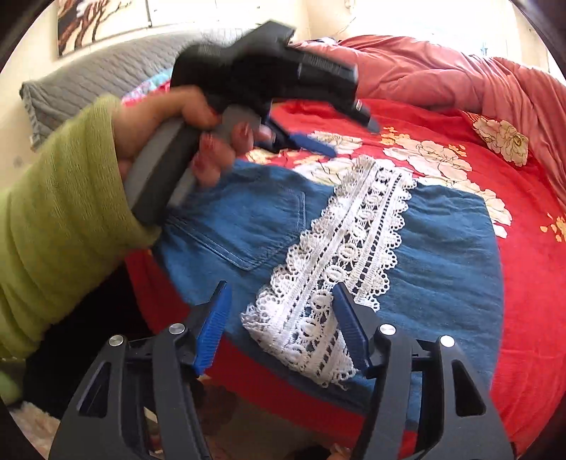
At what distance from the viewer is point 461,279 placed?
119mm

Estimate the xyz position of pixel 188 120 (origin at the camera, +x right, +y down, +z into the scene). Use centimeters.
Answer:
(-5.8, -7.0, 11.3)

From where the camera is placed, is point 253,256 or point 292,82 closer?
point 292,82

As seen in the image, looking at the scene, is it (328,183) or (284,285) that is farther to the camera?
(328,183)

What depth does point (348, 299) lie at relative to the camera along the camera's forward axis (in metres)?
0.097

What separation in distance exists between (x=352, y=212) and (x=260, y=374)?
0.142 metres

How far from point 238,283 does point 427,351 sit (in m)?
0.127

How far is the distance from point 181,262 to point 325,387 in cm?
13.6

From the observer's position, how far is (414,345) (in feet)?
0.212

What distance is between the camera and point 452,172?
0.258 meters

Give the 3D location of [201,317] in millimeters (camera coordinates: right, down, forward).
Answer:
(-34, 36, 82)

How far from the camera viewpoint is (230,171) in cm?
22.5

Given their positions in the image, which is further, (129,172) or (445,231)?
(445,231)

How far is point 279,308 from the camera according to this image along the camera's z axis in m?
0.123

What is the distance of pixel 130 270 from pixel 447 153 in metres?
0.537

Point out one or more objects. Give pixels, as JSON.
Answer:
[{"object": "yellow-green knit sleeve", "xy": [59, 219]}]

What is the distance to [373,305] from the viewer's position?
0.394 ft

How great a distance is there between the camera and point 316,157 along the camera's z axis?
32.9 cm
